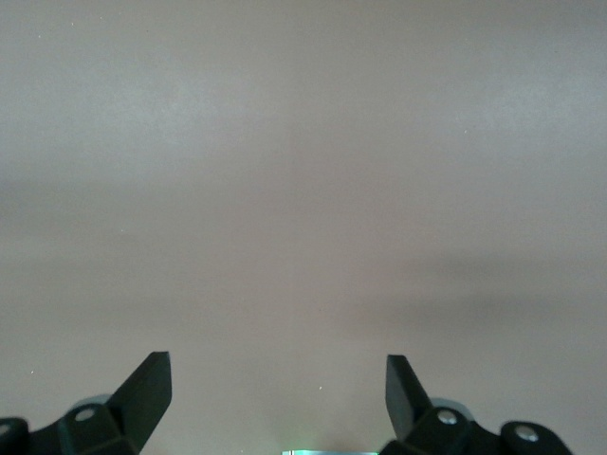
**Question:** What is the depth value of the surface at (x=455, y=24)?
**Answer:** ~52.9 cm

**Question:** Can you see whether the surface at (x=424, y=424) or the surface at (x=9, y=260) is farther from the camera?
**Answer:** the surface at (x=9, y=260)

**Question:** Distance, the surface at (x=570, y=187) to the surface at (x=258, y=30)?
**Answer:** ~52.9 cm

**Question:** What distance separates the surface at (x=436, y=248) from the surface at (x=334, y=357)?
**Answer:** ~24.6 cm

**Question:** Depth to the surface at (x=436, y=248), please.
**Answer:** ~57.9 cm

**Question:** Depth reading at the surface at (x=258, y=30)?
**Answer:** ~53.8 cm

